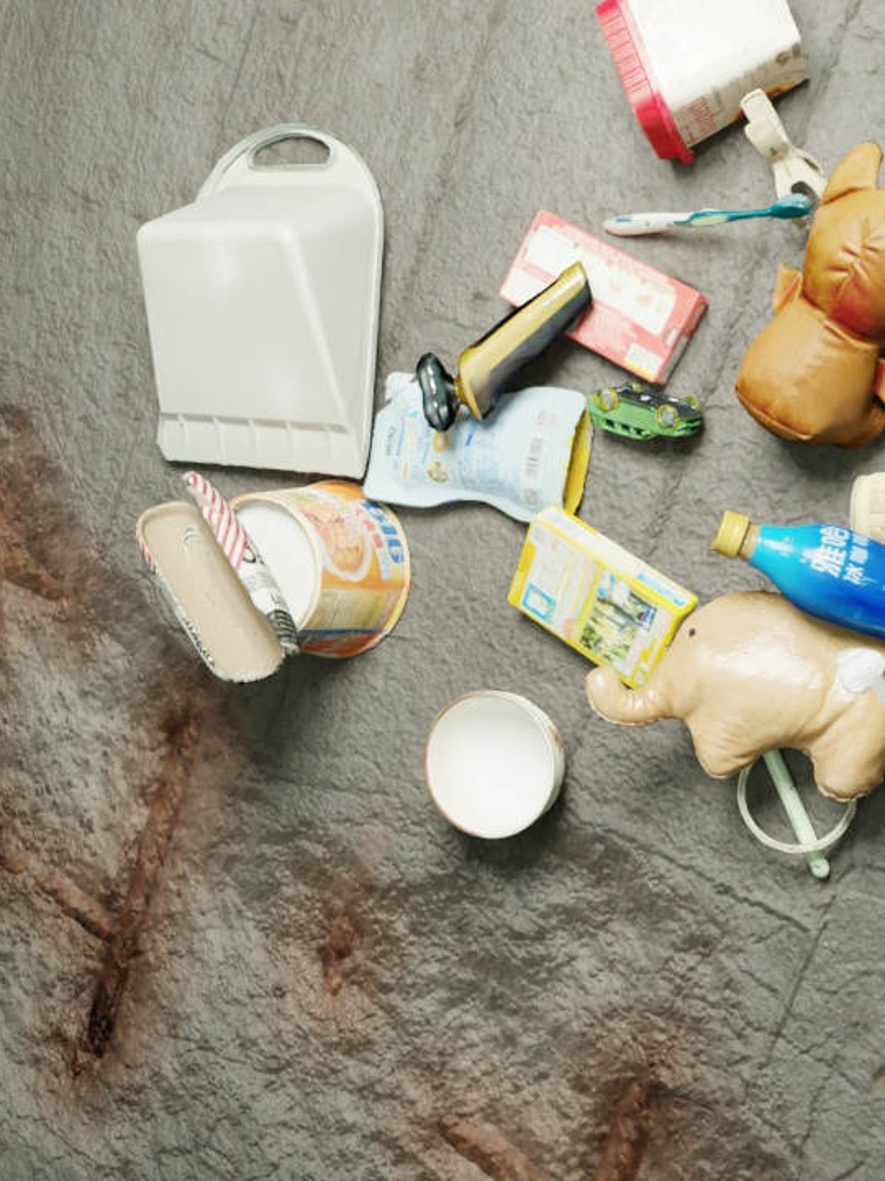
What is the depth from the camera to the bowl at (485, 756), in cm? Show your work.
Edge pixels: (494, 690), (494, 839)
Physical size across the view ≈ 11.7 cm
Size in pixels = 839 − 690 = 149 px
Focal length ≈ 1500 px
Depth = focal length × physical size ÷ size in pixels = 1500 × 11.7 ÷ 149 = 117.8 cm
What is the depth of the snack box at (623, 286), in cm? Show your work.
Edge pixels: (516, 253), (687, 344)
Physical size across the view ≈ 14.8 cm
Size in pixels = √((687 − 516)² + (344 − 253)²) = 194 px
Depth = focal length × physical size ÷ size in pixels = 1500 × 14.8 ÷ 194 = 114.4 cm
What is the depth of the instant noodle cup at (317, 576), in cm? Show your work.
Edge pixels: (283, 488), (362, 653)
Physical size across the view ≈ 14.8 cm
Size in pixels = √((362 − 283)² + (653 − 488)²) = 183 px
Depth = focal length × physical size ÷ size in pixels = 1500 × 14.8 ÷ 183 = 121.3 cm
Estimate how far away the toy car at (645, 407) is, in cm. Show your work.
Edge pixels: (588, 399), (702, 427)
Physical size across the view ≈ 8.9 cm
Size in pixels = √((702 − 588)² + (427 − 399)²) = 117 px
Depth = focal length × physical size ÷ size in pixels = 1500 × 8.9 ÷ 117 = 114.1 cm
